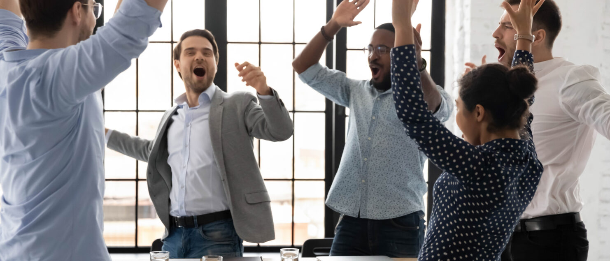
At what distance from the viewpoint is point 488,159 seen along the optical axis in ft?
4.33

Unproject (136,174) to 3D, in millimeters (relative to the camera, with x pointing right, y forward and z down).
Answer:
(-1196, 3426, 312)

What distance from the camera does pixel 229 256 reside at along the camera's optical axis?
2096mm

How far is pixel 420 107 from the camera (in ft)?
4.33

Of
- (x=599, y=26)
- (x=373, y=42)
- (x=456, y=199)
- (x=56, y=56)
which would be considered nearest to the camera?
(x=56, y=56)

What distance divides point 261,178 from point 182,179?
1.25 feet

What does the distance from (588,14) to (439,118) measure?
1517mm

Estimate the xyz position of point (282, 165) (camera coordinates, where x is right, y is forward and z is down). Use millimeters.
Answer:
(-160, 3504, 257)

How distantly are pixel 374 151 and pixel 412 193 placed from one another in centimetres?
27

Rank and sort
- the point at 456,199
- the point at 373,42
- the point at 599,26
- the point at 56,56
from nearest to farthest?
the point at 56,56 → the point at 456,199 → the point at 373,42 → the point at 599,26

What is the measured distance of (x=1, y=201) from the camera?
1.27 metres

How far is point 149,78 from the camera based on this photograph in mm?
3445

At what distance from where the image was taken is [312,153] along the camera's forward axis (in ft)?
11.5

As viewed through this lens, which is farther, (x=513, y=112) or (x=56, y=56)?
(x=513, y=112)

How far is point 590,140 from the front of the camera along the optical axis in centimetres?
189

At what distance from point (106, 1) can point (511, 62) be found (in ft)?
9.02

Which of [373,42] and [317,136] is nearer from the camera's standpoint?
[373,42]

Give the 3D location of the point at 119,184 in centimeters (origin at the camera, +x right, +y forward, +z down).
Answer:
(-132, 344, 39)

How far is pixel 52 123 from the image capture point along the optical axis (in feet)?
3.74

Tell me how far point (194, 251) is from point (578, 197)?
5.31ft

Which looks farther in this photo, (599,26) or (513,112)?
(599,26)

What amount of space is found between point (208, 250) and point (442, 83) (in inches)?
83.4

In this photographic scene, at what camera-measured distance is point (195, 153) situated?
2352 mm
